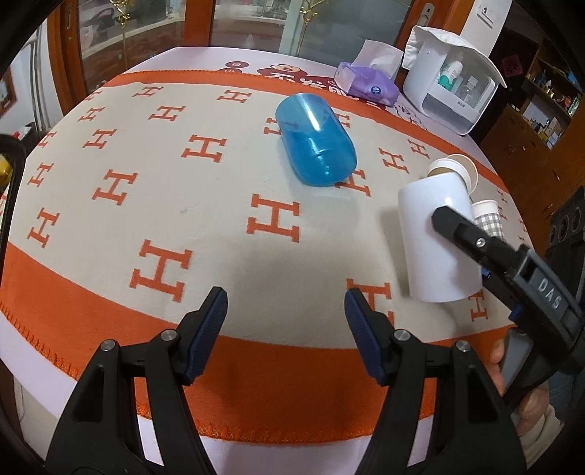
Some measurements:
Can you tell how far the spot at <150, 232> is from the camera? 16.6 cm
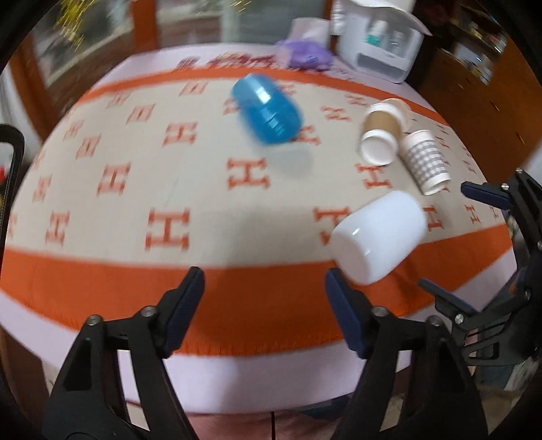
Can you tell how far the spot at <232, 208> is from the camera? 20.9 cm
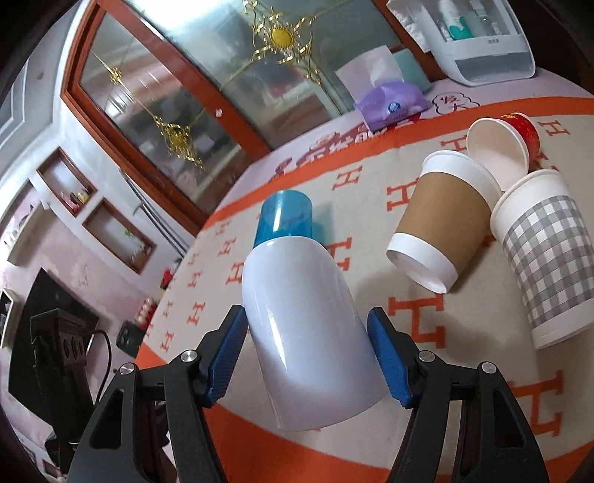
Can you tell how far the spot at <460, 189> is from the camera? 11.7 cm
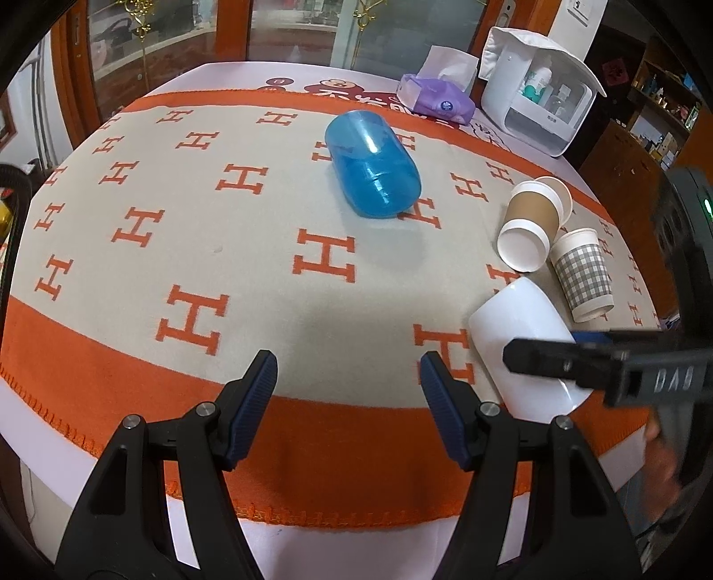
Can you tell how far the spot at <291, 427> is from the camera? 13.6 cm
